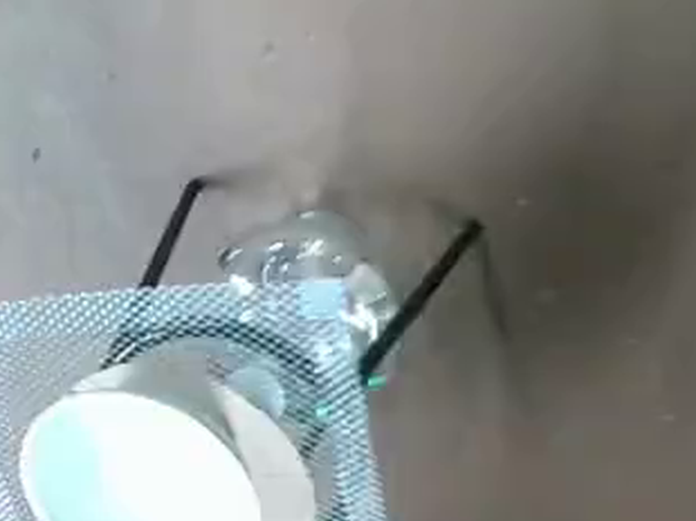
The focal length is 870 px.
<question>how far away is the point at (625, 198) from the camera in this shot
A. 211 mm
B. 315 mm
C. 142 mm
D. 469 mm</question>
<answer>B</answer>
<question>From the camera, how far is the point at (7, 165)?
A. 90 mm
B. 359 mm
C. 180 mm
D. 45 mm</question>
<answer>B</answer>
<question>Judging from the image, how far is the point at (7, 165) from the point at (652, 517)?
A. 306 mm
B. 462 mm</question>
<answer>A</answer>
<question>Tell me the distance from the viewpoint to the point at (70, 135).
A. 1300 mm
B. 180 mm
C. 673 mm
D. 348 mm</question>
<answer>D</answer>
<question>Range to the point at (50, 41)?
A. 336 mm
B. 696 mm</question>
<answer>A</answer>
